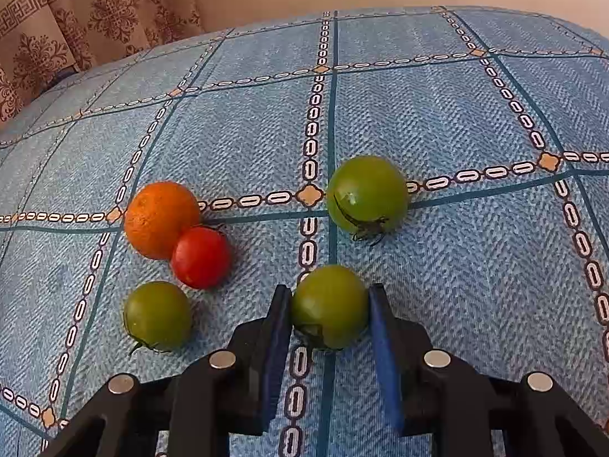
(1) If the arm must stay on the far side of the red tomato at (201, 256) from the green tomato at (331, 303), which side of the red tomato at (201, 256) should it be on, left or right? Format: JSON
Solution: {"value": "left"}
(2) Which side edge of the image, right or left, would the red tomato at (201, 256) reach if pushed sideways along the longest route out? Format: JSON
Solution: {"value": "right"}
